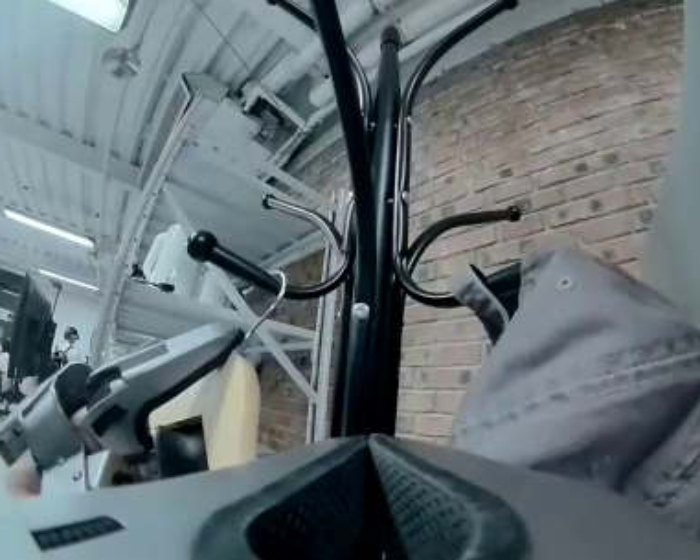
[request] what depth is the grey clothing located at 603,373 at
[reply] Around 6.1 centimeters
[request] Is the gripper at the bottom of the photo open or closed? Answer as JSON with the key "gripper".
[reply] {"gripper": "closed"}
[request] How far back from the lens is the surface at 445,100?
[reply] Around 96.5 centimeters
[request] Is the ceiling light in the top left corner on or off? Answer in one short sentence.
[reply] The ceiling light is on.
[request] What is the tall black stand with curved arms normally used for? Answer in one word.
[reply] Hanging
[request] distance the surface at 300,107 and the grey clothing located at 603,373
[reply] Around 160.7 centimeters
